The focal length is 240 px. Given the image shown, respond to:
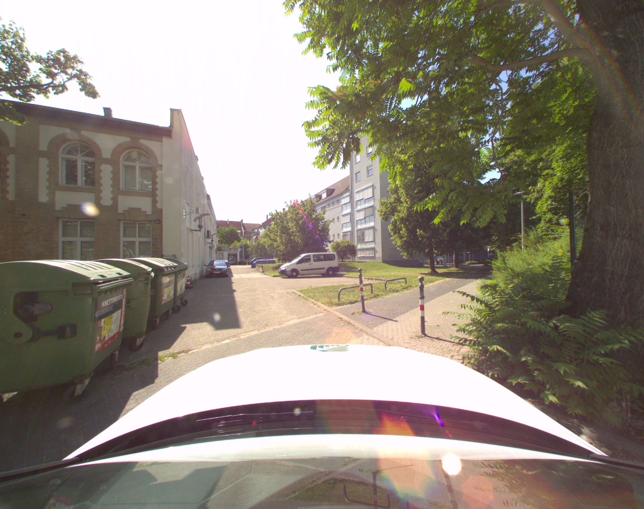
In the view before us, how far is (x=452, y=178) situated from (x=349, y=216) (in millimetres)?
37371

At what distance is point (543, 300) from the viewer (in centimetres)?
264

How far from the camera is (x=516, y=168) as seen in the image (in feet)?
11.5

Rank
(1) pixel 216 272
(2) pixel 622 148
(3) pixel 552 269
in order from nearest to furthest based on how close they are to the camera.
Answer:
(2) pixel 622 148 < (3) pixel 552 269 < (1) pixel 216 272

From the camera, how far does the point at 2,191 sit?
9.75m

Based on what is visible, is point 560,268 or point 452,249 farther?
point 452,249

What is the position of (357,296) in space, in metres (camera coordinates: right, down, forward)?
(1.04, 1.45, 8.07)

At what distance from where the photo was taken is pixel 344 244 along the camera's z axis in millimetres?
34315

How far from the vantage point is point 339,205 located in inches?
1731

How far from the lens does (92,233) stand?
11.3 metres

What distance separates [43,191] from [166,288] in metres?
10.2

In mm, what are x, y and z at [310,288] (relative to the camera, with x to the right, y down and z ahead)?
(-671, 1452, 10130)

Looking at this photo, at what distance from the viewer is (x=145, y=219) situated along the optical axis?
11.5m

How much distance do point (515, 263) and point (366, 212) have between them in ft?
109

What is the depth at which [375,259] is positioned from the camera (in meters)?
35.4

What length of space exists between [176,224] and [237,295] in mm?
5601

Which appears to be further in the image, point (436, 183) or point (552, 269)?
point (436, 183)

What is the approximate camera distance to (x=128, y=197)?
37.1 ft

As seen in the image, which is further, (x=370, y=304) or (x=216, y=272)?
(x=216, y=272)

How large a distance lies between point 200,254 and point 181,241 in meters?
9.20

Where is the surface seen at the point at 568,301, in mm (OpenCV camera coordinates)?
(2626, 514, 2610)

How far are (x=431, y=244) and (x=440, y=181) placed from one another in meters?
14.3

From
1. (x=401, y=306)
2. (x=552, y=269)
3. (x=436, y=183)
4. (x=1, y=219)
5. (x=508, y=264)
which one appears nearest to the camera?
(x=552, y=269)
